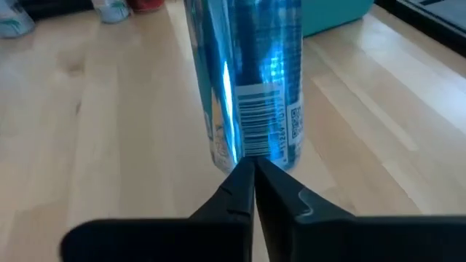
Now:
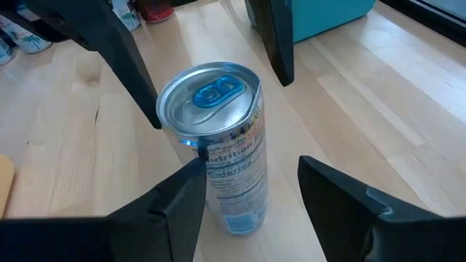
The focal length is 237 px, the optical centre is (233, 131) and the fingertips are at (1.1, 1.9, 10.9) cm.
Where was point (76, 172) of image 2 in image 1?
[52, 167]
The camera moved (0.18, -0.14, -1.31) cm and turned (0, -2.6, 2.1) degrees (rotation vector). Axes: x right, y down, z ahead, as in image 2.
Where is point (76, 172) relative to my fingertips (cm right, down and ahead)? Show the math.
Match in image 1: (52, 167)
Lens distortion: small
Corrected for the turn = (52, 167) rotated by (0, 2.6, -2.1) degrees = (70, 172)
Disparity in x = 70 - 76 = -6 px, too small to triangulate
Estimated depth ≈ 26.3 cm
Right of the camera ≈ -17.6 cm
Down from the camera ≈ 4.6 cm
Offset = (right, down, depth) - fingertips = (-17.6, 4.6, 26.3) - (1.1, 1.9, 10.9) = (-18.7, 2.7, 15.4) cm
Would closing now pinch that exact spot? no
